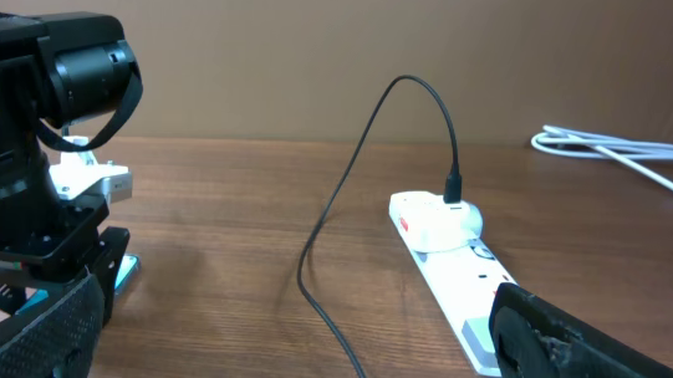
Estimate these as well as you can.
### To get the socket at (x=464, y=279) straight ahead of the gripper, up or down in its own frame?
down

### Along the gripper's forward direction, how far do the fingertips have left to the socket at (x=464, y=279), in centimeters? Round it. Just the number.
19

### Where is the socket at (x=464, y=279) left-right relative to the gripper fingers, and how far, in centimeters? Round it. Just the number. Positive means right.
14

